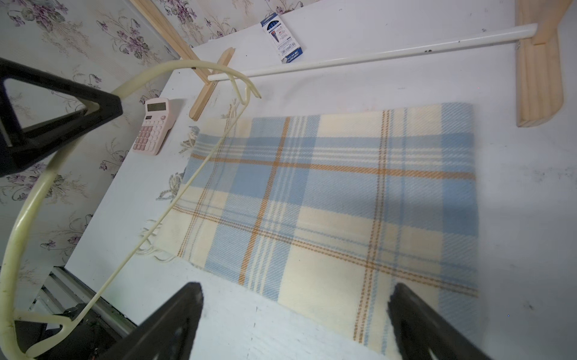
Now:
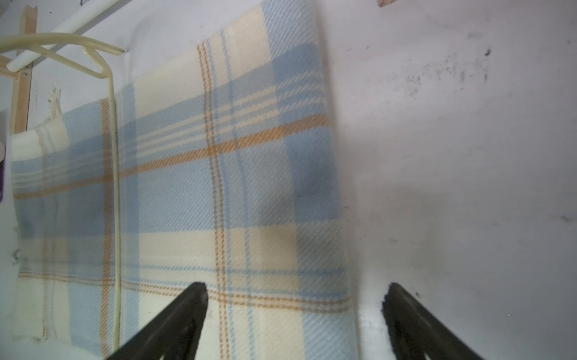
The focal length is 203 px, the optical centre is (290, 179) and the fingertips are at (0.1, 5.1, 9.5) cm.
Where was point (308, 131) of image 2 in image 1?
[464, 180]
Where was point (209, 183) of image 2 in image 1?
[374, 190]
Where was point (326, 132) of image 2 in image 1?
[474, 184]
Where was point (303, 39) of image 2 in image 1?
[468, 130]
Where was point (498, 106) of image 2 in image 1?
out of view
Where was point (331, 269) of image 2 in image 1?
[469, 266]
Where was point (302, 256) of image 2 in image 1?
[445, 253]
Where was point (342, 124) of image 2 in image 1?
[481, 184]
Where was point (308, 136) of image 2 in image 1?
[462, 183]
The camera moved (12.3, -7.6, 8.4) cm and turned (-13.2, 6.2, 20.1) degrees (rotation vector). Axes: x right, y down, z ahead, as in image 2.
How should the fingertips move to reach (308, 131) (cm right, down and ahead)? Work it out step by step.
Match in image 1: (464, 180)
Lens distortion: small
Without the rotation = (464, 180) rotated by (13.2, -6.2, -20.1) degrees = (420, 80)
Disparity in x = 420 - 308 = 112 px
Pixels from centre = 420 - 290 = 130 px
Depth = (focal length * move right - pixels from centre * move ahead) / disparity = (203 * 12.3 - 130 * 8.4) / 112 = (2496.9 - 1092) / 112 = 1404.9 / 112 = 12.5 cm
Right of the camera ~ 1.2 cm
Down from the camera ~ -2.8 cm
Offset = (right, down, depth) - fingertips = (1.2, -2.8, 12.5) - (0.1, 5.1, 9.5) = (1.1, -7.9, 3.0) cm
If I closed now, would that point be between the fingertips? no
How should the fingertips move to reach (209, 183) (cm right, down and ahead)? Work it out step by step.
Match in image 1: (374, 190)
Lens distortion: small
Without the rotation = (374, 190) rotated by (13.2, -6.2, -20.1) degrees = (342, 118)
Disparity in x = 342 - 209 = 133 px
Pixels from centre = 342 - 290 = 52 px
Depth = (focal length * move right - pixels from centre * move ahead) / disparity = (203 * 12.3 - 52 * 8.4) / 133 = (2496.9 - 436.8) / 133 = 2060.1 / 133 = 15.5 cm
Right of the camera = (x - centre x) * depth / focal length = (209 - 290) * 15.5 / 203 = -6.2 cm
Down from the camera = (y - centre y) * depth / focal length = (183 - 179) * 15.5 / 203 = 0.3 cm
Offset = (right, down, depth) - fingertips = (-6.2, 0.3, 15.5) - (0.1, 5.1, 9.5) = (-6.3, -4.8, 6.0) cm
If I closed now, would that point be between the fingertips? no
